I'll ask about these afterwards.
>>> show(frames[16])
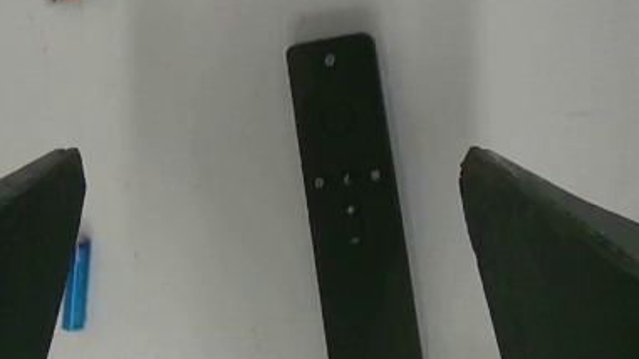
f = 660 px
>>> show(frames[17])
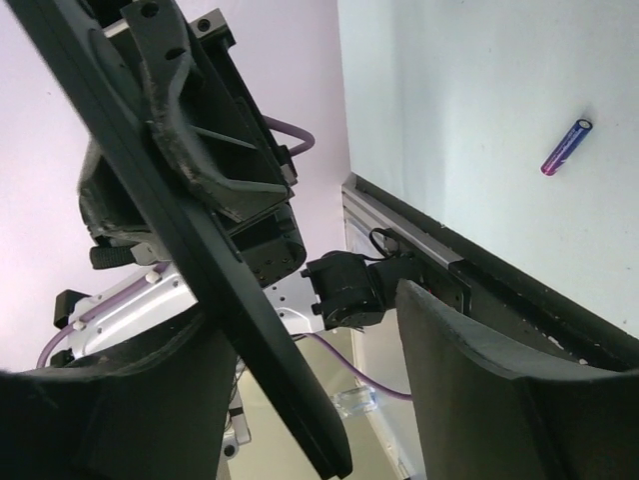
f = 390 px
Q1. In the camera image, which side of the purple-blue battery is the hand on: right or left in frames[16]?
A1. right

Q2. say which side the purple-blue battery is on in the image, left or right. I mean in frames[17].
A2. right

